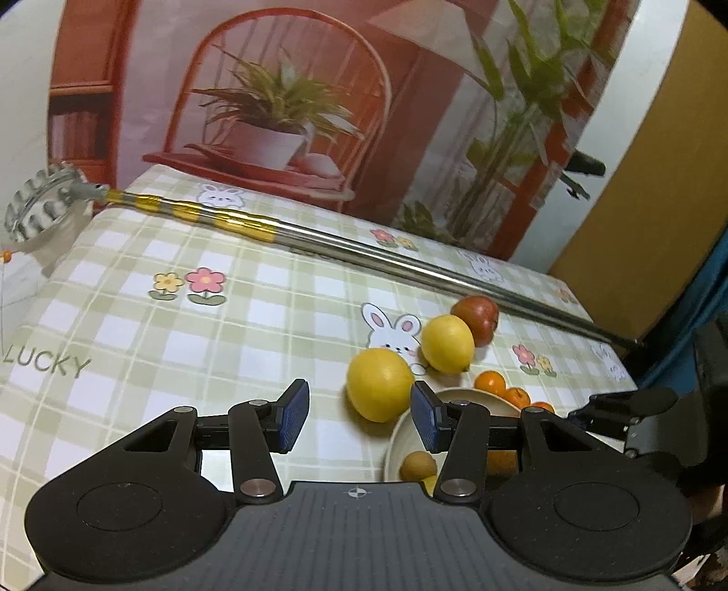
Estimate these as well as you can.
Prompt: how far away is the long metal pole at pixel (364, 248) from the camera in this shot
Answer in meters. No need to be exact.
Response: about 0.42 m

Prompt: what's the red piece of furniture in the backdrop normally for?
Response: sitting on

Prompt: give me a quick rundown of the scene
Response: A table with a checked bunny-and-flower cloth holds several pieces of fruit, some of them in a pale dish, with a long metal pole lying across it. Black gripper parts fill the bottom of the view, and another dark robotic-looking device is at the right. Behind the table is a backdrop showing a red chair, potted plant and lamp.

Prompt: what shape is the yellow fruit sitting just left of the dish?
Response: round, roughly a sphere

